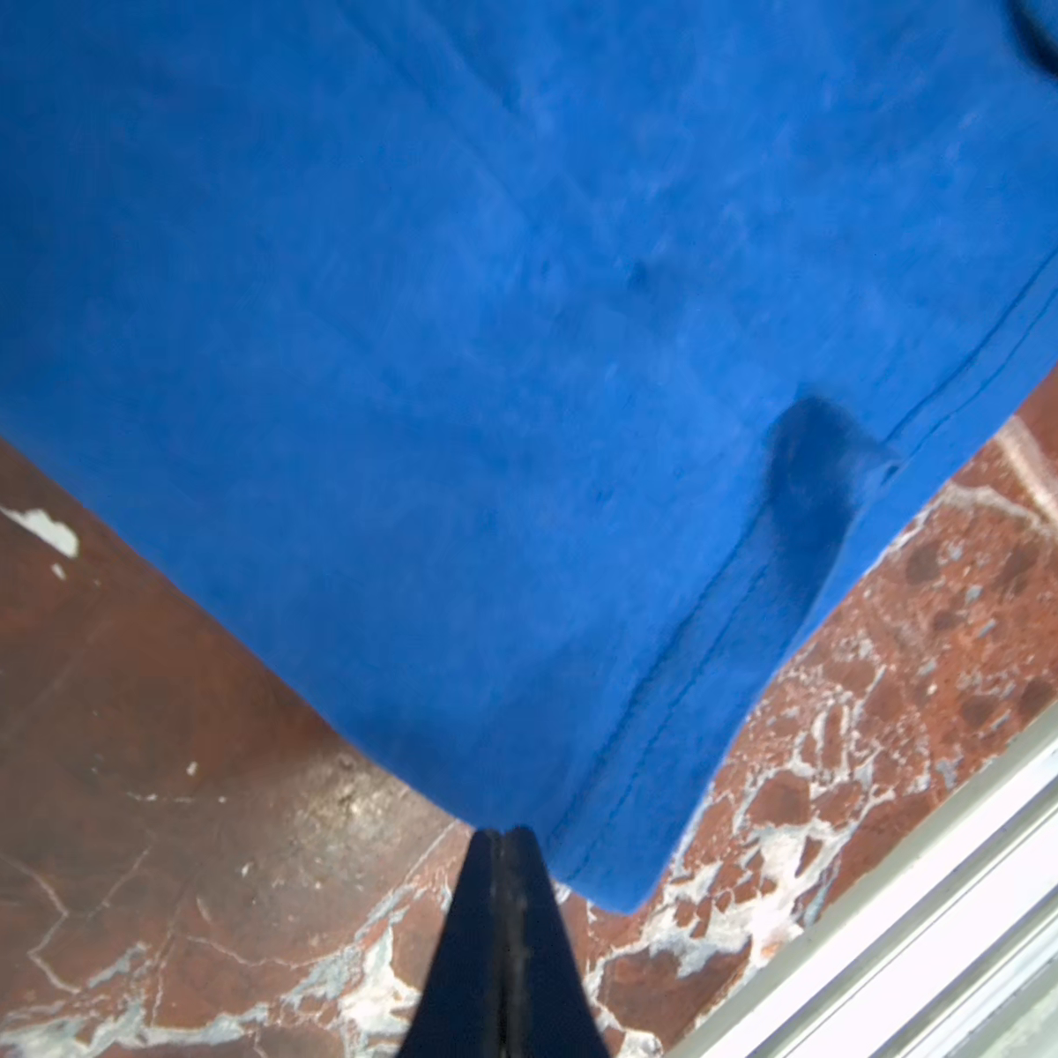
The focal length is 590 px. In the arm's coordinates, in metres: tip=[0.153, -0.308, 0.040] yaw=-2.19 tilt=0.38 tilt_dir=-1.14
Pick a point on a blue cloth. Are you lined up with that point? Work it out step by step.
Blue cloth: pixel (509, 324)
Where the gripper would land: (474, 787)
Gap right in the picture: about 0.007 m
Gap up in the picture: about 0.083 m
Picture right, in the arm's axes = (cos(yaw), sin(yaw)) = (cos(-2.19), sin(-2.19)) = (-0.580, -0.814)
Picture up, in the arm's axes = (-sin(yaw), cos(yaw)) = (0.814, -0.580)
Move = gap right * picture right + gap up * picture up = 0.007 * (-0.580, -0.814) + 0.083 * (0.814, -0.580) = (0.064, -0.054) m
Target = tip + move = (0.153, -0.308) + (0.064, -0.054) = (0.217, -0.362) m
Distance to move = sqrt(0.064^2 + (-0.054)^2) = 0.084 m
Lined up (within 0.02 m)? 0.084 >= 0.02, so no
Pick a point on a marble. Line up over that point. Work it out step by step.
Marble: pixel (21, 828)
Where the gripper would land: (474, 787)
Gap right in the picture: about -0.085 m
Gap up in the picture: about -0.005 m
Picture right, in the arm's axes = (cos(yaw), sin(yaw)) = (cos(-2.19), sin(-2.19)) = (-0.580, -0.814)
Picture up, in the arm's axes = (-sin(yaw), cos(yaw)) = (0.814, -0.580)
Move = gap right * picture right + gap up * picture up = -0.085 * (-0.580, -0.814) + (-0.005) * (0.814, -0.580) = (0.045, 0.072) m
Target = tip + move = (0.153, -0.308) + (0.045, 0.072) = (0.198, -0.236) m
Distance to move = sqrt(0.045^2 + 0.072^2) = 0.085 m
Already lined up (within 0.02 m)? 0.085 >= 0.02, so no
